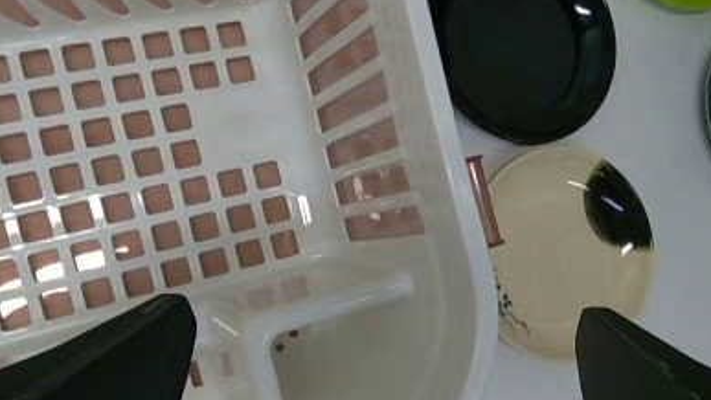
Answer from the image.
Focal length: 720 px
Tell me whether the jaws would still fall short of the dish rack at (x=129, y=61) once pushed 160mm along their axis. Yes
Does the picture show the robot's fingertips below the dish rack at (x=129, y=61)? Yes.
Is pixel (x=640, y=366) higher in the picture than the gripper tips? No.
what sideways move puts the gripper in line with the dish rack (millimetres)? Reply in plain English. Centering the tool tip on the dish rack calls for a sideways translation of 157mm left.
